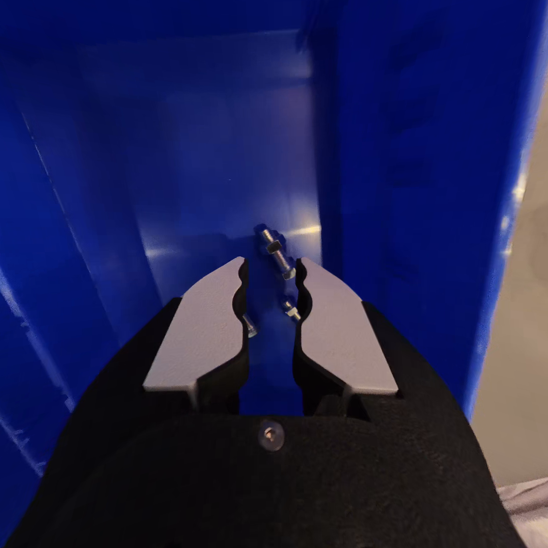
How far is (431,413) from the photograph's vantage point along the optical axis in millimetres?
58

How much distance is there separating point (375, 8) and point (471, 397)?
175 mm

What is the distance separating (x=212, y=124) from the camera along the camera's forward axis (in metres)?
0.140

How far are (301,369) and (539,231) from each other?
10.07 inches

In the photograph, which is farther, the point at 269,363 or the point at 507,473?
the point at 507,473

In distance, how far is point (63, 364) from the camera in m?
0.133

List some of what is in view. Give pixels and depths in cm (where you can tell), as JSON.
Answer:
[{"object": "smaller bolt", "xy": [290, 311]}, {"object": "blue bin", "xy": [415, 148], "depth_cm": 9.7}]

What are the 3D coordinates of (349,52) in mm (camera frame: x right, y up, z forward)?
(41, 120, 124)

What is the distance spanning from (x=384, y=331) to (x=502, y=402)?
0.310m

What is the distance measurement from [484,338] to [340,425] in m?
0.076

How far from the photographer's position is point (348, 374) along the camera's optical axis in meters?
0.066

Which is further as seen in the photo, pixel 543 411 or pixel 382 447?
pixel 543 411

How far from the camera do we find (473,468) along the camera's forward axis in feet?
0.159

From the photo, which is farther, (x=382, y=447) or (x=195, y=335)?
(x=195, y=335)

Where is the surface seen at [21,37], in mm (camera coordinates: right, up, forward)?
(-120, 112, 109)

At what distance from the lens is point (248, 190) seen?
0.154 metres

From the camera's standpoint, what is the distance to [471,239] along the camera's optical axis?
0.083m

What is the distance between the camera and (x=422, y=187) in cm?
9.7
